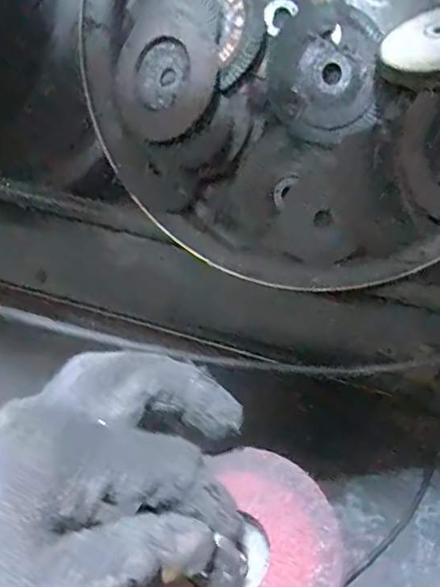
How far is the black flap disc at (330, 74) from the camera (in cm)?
44.5
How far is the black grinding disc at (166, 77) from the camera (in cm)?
45.7
